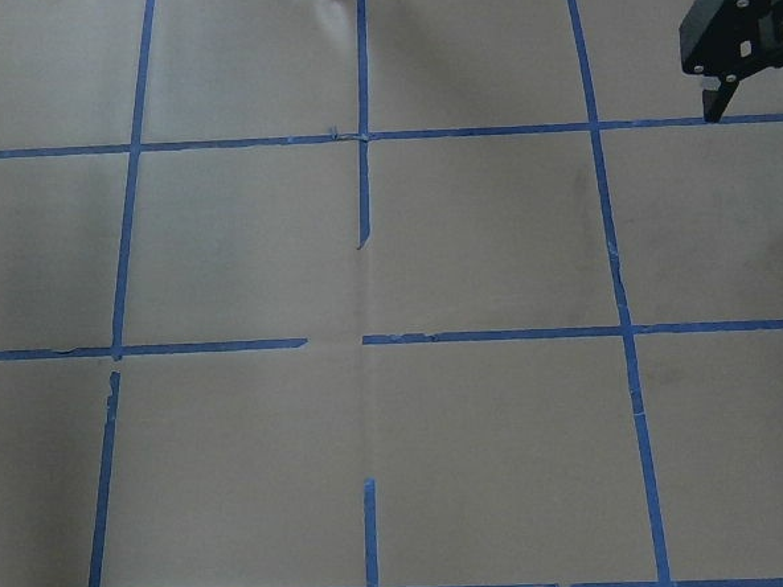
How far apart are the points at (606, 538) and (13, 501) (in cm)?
52.7
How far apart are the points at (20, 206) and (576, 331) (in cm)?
58.4
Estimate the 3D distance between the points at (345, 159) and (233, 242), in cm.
15.1
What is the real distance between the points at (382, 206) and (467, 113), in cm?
14.8
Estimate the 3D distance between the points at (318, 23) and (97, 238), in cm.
35.6
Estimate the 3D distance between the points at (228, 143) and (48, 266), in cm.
22.9
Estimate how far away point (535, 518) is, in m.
0.803
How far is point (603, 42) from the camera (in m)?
1.018
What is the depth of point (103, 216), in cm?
95.8
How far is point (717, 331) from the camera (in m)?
0.867
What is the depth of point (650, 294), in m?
0.890
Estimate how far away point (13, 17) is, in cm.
108.6
